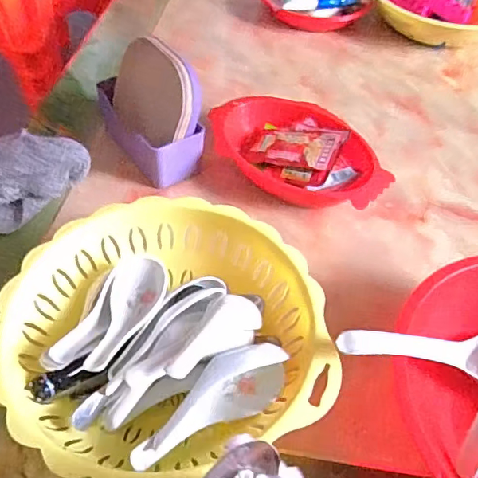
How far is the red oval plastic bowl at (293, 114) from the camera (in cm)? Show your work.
Opposite edges: (220, 105), (373, 200)
Real span parallel to the image plane ≈ 21.2 cm
Span in the image = √((373 - 220)² + (200 - 105)²) = 180 px
Focal length ≈ 500 px
Depth = focal length × real span / span in the image = 500 × 21.2 / 180 = 58.9 cm
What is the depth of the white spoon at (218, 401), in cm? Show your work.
Opposite edges: (130, 453), (285, 376)
Real span parallel to the image plane ≈ 12.8 cm
Span in the image = √((285 - 130)² + (453 - 376)²) = 173 px
Depth = focal length × real span / span in the image = 500 × 12.8 / 173 = 37.0 cm
